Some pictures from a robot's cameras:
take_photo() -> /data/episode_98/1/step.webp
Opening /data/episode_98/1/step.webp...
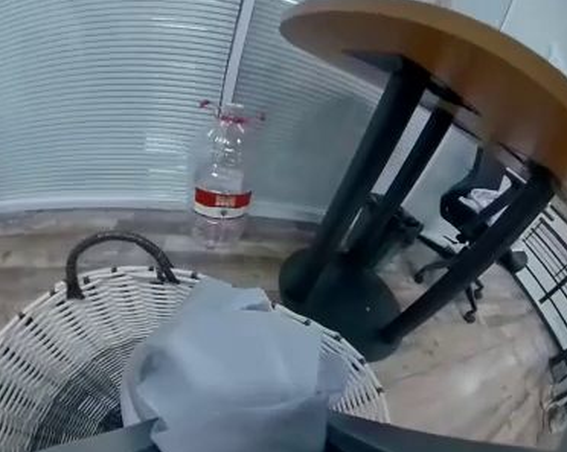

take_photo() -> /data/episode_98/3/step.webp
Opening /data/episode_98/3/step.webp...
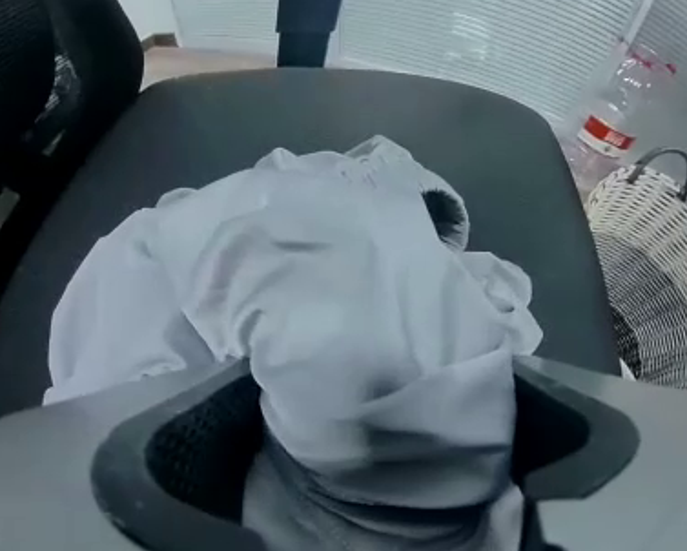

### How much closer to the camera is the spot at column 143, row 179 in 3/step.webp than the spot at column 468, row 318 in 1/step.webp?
87.1 cm

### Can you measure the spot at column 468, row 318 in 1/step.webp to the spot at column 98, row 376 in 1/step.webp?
about 159.0 cm

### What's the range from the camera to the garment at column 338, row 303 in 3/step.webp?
about 9.0 cm

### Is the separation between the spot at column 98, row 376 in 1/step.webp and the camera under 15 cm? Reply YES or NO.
NO

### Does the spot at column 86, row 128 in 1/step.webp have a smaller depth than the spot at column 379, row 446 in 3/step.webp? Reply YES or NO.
NO

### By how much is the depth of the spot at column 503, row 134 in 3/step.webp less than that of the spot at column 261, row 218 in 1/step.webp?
99.0 cm

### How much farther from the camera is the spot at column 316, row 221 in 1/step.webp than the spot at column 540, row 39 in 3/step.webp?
69.6 cm

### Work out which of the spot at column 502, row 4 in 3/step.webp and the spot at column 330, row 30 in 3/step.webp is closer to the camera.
the spot at column 330, row 30 in 3/step.webp

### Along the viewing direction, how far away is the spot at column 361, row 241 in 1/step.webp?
about 103.9 cm

